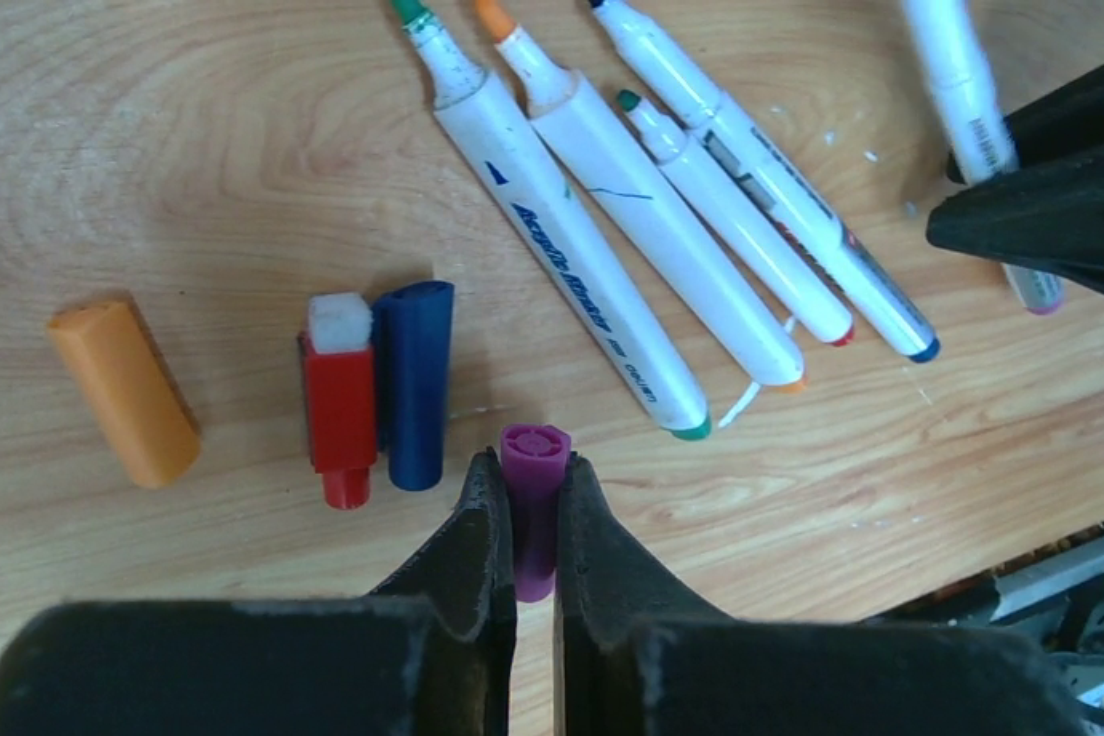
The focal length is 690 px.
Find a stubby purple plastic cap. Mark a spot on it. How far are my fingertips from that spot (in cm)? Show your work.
Where the fingertips would meet: pixel (538, 471), depth: about 14.9 cm
Stubby purple plastic cap: pixel (535, 460), depth: about 12.1 cm
Ahead = object depth - fingertip depth = 12.1 - 14.9 = -2.8 cm
Right of the fingertips: about 0.0 cm
Down from the fingertips: about -0.5 cm
Total distance = sqrt(ahead^2 + right^2 + down^2) = sqrt((-2.8)^2 + 0.0^2 + (-0.5)^2) = 2.8 cm
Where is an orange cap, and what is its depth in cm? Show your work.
Pixel: (124, 392)
Edges: (83, 303), (179, 475)
Apparent size = sqrt((179 - 83)^2 + (475 - 303)^2) = 197 px
Actual size: about 3.2 cm
Depth = focal length * actual size / apparent size = 690 * 3.2 / 197 = 11.2 cm
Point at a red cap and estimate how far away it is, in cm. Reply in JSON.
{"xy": [341, 408], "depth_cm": 12.2}
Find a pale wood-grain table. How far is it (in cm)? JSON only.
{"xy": [93, 128], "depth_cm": 10.2}
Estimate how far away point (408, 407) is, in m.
0.13
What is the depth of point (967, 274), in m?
0.19
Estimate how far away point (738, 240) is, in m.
0.15
